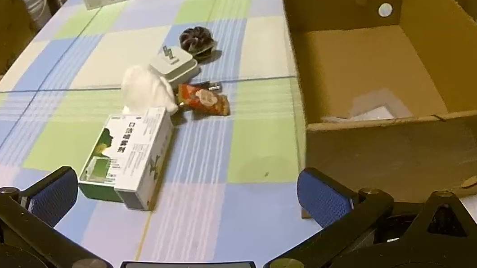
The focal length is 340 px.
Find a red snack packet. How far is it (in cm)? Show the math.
Position in the image: (197, 97)
Edge pixels: (178, 93), (229, 106)
Span in pixels = sqrt((229 - 178)^2 + (106 - 93)^2) = 53 px
Actual span: about 7.0 cm
Depth = focal length * actual span / span in pixels = 340 * 7.0 / 53 = 44.9 cm
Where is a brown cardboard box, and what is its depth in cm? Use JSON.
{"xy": [422, 63], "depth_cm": 40.4}
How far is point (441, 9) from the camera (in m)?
0.322
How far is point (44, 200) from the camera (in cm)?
9.7
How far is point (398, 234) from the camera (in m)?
0.073
